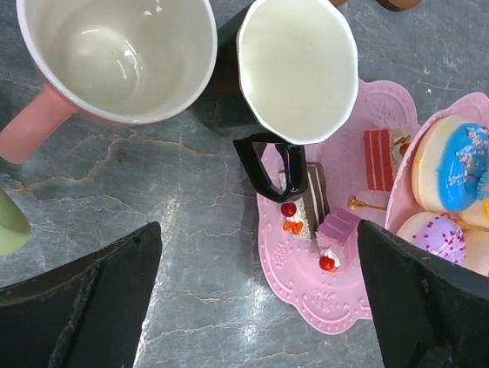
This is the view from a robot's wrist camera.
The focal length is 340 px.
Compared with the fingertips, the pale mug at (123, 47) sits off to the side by 93 millimetres left.
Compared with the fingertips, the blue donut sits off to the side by 134 millimetres right.
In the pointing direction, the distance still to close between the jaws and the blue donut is 72 millimetres.
